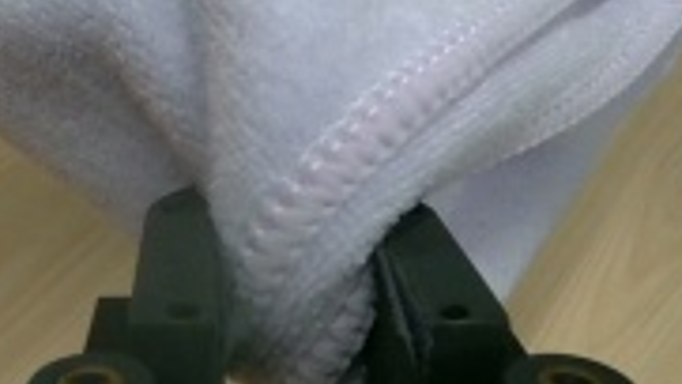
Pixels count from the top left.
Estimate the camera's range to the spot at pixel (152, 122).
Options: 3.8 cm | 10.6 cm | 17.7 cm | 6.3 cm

10.6 cm

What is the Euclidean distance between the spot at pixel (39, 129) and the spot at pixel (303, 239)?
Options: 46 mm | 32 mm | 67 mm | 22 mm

46 mm

